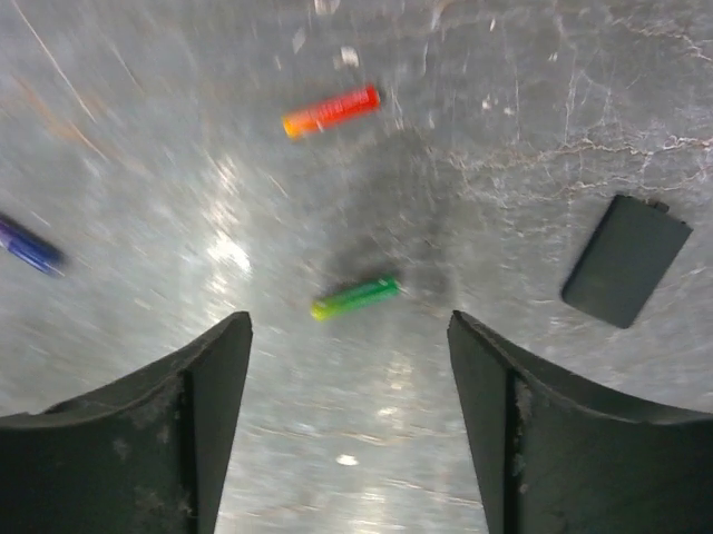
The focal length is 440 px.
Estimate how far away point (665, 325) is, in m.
0.215
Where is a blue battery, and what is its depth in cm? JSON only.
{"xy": [18, 241], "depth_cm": 20.6}
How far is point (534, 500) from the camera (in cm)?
8.3
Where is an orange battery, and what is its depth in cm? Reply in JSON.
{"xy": [358, 102], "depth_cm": 18.7}
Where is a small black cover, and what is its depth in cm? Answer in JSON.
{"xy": [637, 239], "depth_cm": 20.0}
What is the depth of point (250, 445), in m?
0.237
